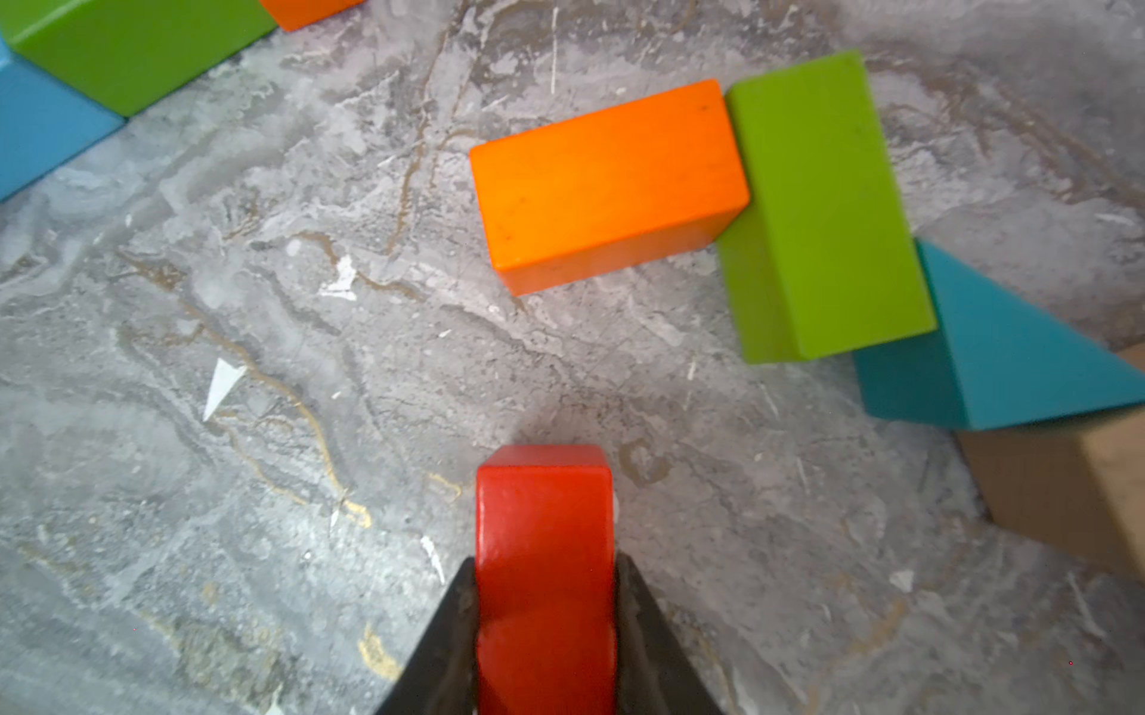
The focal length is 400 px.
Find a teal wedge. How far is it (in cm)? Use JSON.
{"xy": [1004, 353], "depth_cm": 8.4}
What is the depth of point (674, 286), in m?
0.118
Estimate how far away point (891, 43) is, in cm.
11.8
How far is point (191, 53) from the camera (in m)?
0.125
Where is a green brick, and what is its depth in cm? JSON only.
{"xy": [823, 205], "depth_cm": 8.7}
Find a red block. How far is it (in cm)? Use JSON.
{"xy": [545, 533], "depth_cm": 8.4}
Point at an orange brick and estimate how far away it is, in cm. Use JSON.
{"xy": [607, 185], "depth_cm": 9.1}
